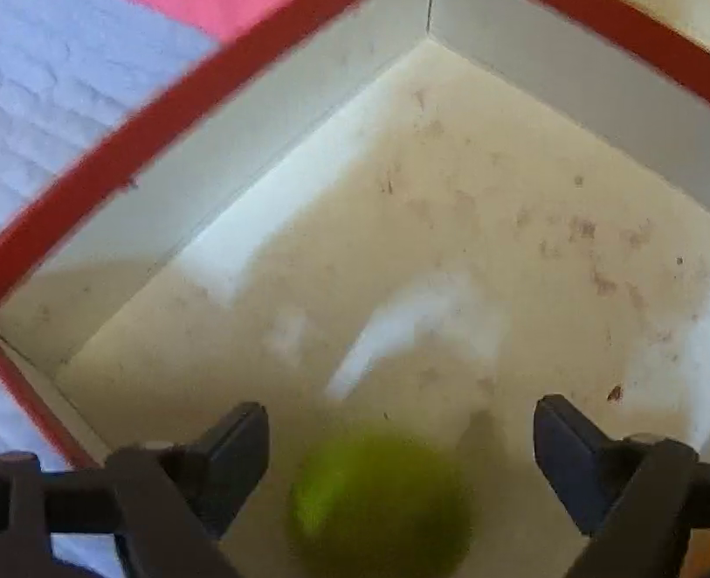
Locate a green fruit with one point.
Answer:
(379, 506)

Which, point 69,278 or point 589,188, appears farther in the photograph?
point 589,188

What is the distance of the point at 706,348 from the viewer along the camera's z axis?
0.21 metres

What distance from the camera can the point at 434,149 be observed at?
0.24 meters

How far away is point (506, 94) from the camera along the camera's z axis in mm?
259

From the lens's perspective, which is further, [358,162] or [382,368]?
[358,162]

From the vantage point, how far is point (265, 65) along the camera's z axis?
0.659 feet

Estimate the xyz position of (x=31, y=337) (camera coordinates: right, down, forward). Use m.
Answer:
(-0.099, 0.015, 0.181)

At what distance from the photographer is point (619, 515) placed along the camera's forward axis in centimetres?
7.7

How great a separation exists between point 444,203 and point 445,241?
16 millimetres

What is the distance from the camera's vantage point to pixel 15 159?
24.3 cm

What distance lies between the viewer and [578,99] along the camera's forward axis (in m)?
0.24

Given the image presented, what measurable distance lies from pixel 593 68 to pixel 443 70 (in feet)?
0.22

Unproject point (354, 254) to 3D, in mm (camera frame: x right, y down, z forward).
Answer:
(0, -12, 224)

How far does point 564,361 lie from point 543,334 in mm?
12

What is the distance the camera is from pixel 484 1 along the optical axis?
0.779 feet

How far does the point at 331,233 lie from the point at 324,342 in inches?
1.61

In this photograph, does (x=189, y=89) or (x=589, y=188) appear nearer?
(x=189, y=89)
